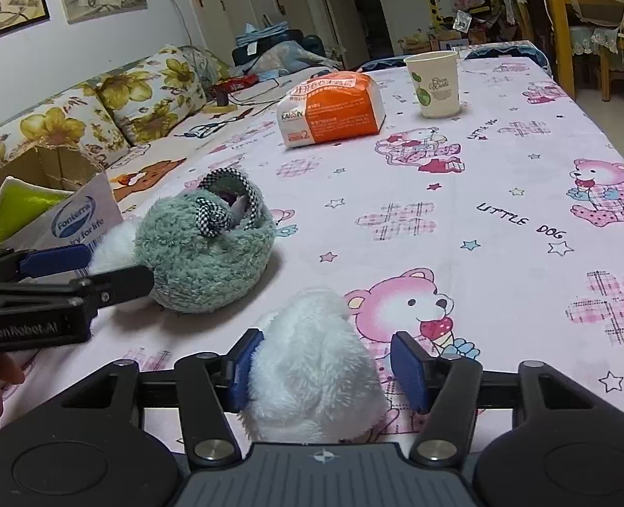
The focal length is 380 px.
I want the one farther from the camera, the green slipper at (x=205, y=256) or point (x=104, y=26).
Of the green slipper at (x=205, y=256) and point (x=104, y=26), the one farther from the camera is point (x=104, y=26).
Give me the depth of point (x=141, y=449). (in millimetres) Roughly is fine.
From the look of it, point (x=141, y=449) is 54 mm from the camera.
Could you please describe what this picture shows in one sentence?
A gripper is around a fluffy white item on a bed-like surface with a pink bear-patterned cover, with a fuzzy green item, an orange and white package and other things nearby.
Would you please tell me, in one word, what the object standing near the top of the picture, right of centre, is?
Cup
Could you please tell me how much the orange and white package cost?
I'm sorry, but the photo doesn't show what the package cost.
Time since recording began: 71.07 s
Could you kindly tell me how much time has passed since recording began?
71.07 seconds
